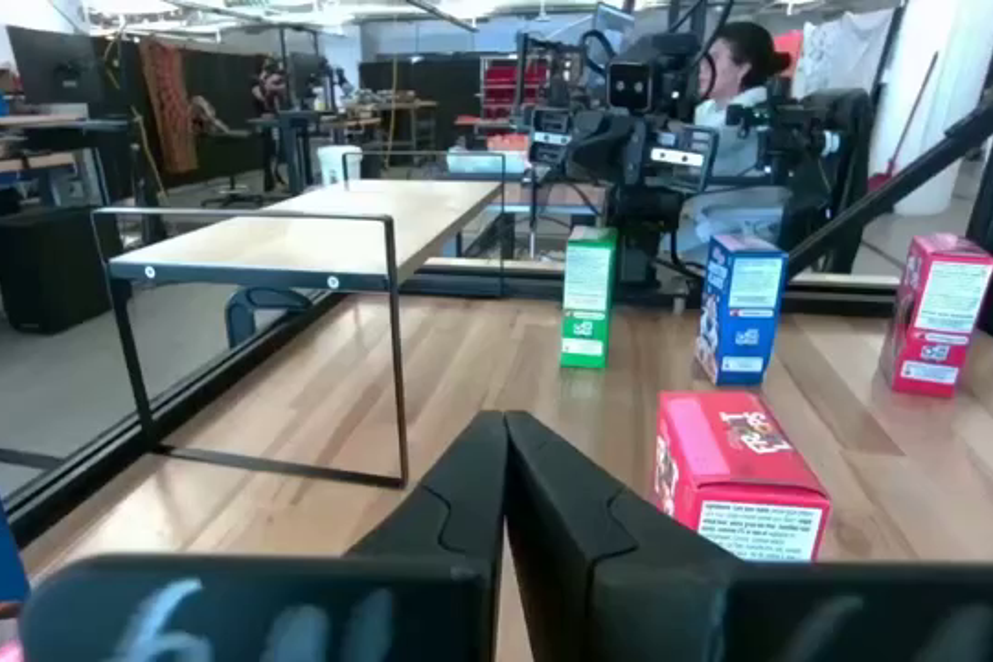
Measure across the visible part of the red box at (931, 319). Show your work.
Real size ≈ 13.0 cm
Edges: (909, 390), (958, 238)
Apparent size = √((958 - 909)² + (390 - 238)²) = 160 px
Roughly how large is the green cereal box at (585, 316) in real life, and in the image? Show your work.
Real size ≈ 12.9 cm
Edges: (582, 366), (593, 228)
Apparent size = √((593 - 582)² + (366 - 228)²) = 138 px
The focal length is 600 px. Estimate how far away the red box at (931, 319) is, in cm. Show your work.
Depth = focal length × real size / apparent size = 600 × 13.0 / 160 = 48.8 cm
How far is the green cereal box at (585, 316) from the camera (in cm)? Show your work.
Depth = focal length × real size / apparent size = 600 × 12.9 / 138 = 56.1 cm
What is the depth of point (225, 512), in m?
0.381
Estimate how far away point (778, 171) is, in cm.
165.0
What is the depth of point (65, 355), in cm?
272.7
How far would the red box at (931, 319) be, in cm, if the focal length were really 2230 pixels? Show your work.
Depth = focal length × real size / apparent size = 2230 × 13.0 / 160 = 181.2 cm
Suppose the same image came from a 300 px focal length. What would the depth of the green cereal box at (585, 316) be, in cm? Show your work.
Depth = focal length × real size / apparent size = 300 × 12.9 / 138 = 28.0 cm
